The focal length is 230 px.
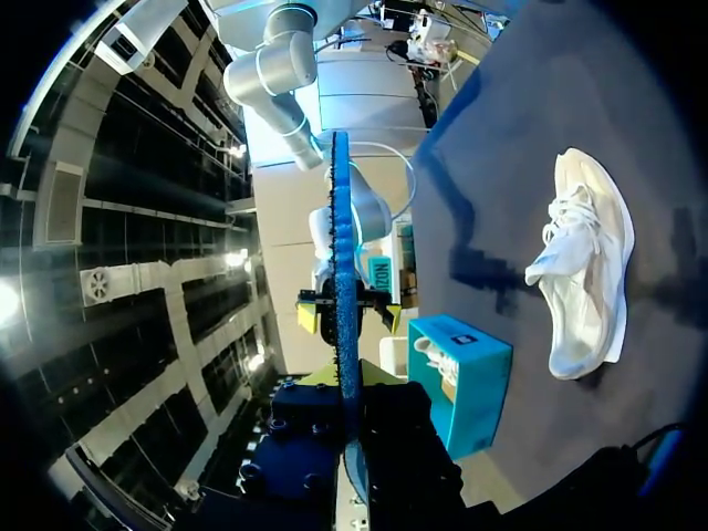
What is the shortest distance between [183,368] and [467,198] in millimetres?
5589

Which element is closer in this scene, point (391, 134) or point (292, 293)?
point (391, 134)

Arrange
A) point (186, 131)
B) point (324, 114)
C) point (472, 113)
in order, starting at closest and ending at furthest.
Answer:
1. point (472, 113)
2. point (324, 114)
3. point (186, 131)

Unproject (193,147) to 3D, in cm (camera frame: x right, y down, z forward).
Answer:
(-383.9, -298.5, 409.7)

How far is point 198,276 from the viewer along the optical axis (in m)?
4.741

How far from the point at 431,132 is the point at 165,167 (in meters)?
5.304

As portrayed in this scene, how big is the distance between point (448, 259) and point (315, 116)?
1670 millimetres

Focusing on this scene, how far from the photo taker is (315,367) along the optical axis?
8.650 feet

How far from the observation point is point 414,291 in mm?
1869

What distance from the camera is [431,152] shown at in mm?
711

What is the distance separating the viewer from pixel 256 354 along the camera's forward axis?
6667mm

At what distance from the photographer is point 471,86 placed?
1.249ft

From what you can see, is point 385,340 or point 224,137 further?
point 224,137

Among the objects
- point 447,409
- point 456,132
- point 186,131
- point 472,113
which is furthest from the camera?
point 186,131

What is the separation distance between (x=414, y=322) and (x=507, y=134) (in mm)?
579

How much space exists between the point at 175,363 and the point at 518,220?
5.535 m

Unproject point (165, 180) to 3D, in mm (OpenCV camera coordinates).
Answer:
(-3896, -1887, 3451)

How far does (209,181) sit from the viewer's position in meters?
4.884

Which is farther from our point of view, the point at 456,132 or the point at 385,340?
the point at 385,340

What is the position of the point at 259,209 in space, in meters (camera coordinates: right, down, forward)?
(-0.914, -0.608, 2.132)

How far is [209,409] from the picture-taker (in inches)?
165.59

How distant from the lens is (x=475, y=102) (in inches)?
15.49

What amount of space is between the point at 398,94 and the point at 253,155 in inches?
66.19
